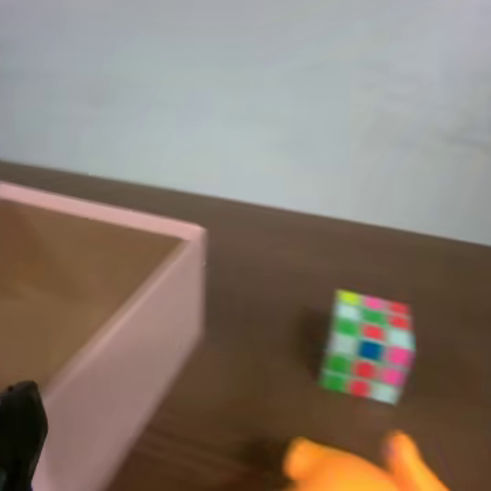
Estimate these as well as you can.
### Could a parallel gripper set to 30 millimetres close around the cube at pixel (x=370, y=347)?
Nope.

